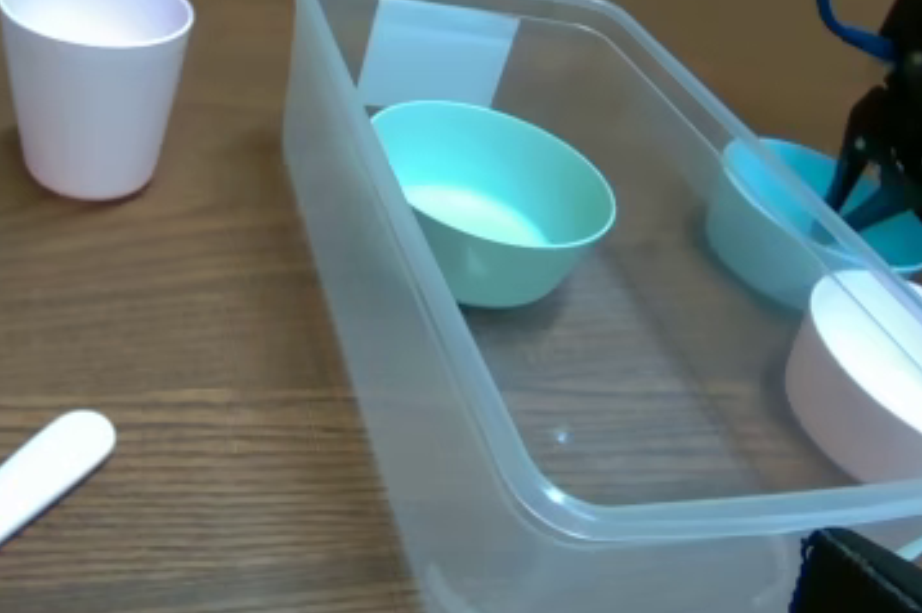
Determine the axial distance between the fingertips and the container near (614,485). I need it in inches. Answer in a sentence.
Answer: The approach depth from the fingertips to the container near (614,485) is about 7.1 inches.
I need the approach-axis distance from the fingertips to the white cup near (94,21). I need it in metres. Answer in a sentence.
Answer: The fingertips would draw even with the white cup near (94,21) after a forward move of 0.308 metres.
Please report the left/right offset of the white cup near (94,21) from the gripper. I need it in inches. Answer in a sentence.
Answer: The off-center distance of the white cup near (94,21) from the gripper centerline is 5.2 inches left.
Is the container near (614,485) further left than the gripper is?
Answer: No
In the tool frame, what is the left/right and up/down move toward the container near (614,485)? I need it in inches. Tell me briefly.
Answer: It's 3.4 inches right and 5.8 inches down.
